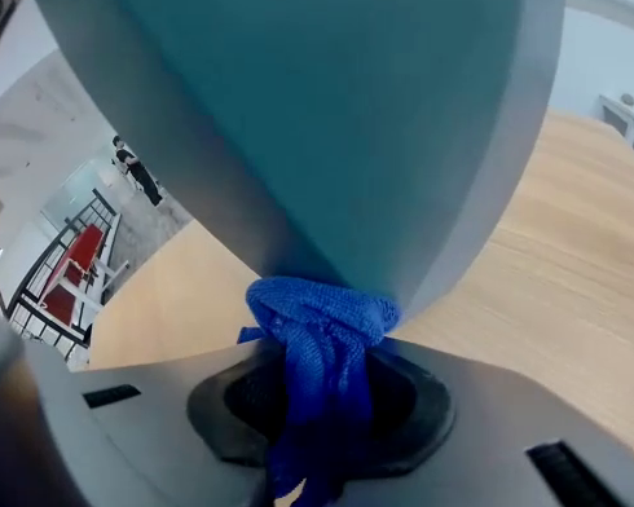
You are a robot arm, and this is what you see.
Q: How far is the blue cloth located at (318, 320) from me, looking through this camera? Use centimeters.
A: 8.3 cm
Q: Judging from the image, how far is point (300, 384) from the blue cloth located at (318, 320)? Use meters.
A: 0.030 m
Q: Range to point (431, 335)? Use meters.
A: 0.128 m
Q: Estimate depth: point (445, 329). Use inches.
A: 5.0 in
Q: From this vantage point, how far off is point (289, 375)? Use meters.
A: 0.080 m
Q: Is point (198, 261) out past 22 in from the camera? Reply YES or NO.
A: NO
